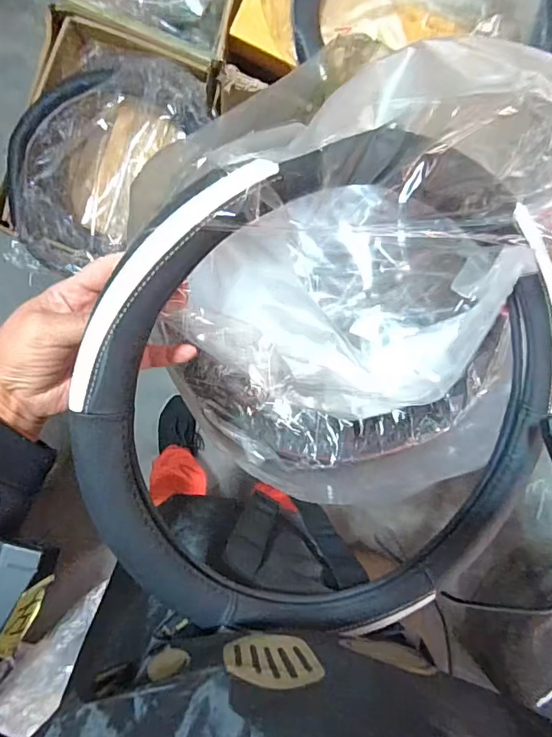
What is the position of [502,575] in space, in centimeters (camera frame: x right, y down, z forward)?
(56.9, 52.0, 122.1)

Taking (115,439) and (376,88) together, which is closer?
(376,88)

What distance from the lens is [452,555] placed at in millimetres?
411

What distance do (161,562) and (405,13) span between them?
26.62 inches

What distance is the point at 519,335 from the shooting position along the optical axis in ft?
1.299

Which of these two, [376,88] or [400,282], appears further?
[400,282]

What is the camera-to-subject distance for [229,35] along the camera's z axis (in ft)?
2.004

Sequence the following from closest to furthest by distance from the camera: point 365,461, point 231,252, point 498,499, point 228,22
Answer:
point 231,252
point 498,499
point 365,461
point 228,22

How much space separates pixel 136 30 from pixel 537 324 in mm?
863

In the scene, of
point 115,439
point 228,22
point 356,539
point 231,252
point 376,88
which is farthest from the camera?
point 356,539

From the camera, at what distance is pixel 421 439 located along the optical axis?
0.537 metres

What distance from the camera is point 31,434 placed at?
31.6 centimetres

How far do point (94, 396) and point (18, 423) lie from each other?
0.227ft

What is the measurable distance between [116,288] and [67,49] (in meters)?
0.888

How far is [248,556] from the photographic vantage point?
0.420m

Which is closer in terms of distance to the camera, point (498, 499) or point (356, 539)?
point (498, 499)

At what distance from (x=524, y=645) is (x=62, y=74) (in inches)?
61.04

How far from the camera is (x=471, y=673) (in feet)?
2.658

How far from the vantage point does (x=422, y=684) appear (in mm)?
241

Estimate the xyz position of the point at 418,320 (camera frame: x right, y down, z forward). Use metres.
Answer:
(0.108, -0.036, 0.370)

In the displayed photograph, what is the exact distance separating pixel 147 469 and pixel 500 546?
902mm

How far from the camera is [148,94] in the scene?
785 mm

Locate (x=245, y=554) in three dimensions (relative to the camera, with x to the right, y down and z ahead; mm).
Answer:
(-26, 161, 421)
